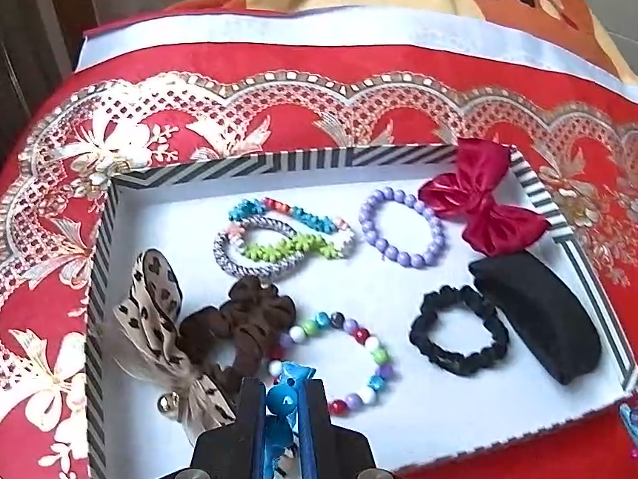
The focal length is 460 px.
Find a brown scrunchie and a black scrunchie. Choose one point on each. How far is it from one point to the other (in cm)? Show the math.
Brown scrunchie: at (256, 314), depth ≈ 26.6 cm
Black scrunchie: at (446, 297), depth ≈ 28.6 cm
Gap in the image plane ≈ 12.3 cm
Depth gap = 28.6 - 26.6 = 2.0 cm
Distance = √(gap in the image plane² + depth gap²) = √(12.3² + 2.0²) = 12.5 cm
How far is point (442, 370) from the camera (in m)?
0.27
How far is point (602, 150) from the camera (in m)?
0.38
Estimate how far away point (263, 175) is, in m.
0.33
